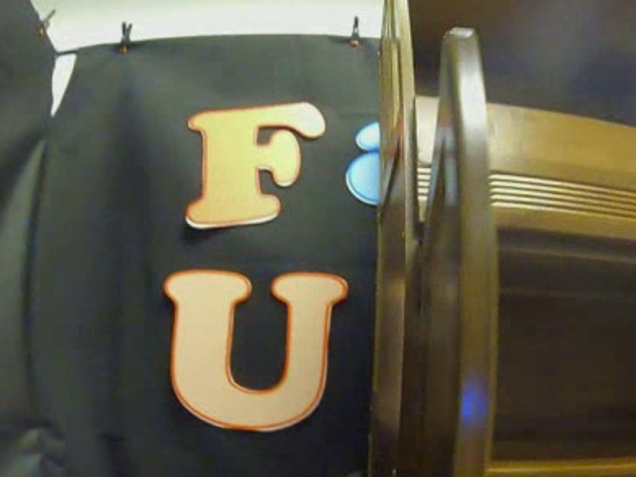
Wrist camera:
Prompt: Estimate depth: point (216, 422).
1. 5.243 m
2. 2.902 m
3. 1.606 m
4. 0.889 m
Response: 4

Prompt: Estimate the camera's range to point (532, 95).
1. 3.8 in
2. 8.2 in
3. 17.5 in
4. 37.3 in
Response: 4

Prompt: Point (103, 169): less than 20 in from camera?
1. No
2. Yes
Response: 1

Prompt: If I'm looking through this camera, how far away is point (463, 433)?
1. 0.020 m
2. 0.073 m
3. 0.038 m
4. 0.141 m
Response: 4

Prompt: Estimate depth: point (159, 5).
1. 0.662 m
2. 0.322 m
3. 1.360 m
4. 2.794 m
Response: 3

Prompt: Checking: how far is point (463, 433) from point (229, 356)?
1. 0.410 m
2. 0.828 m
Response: 2

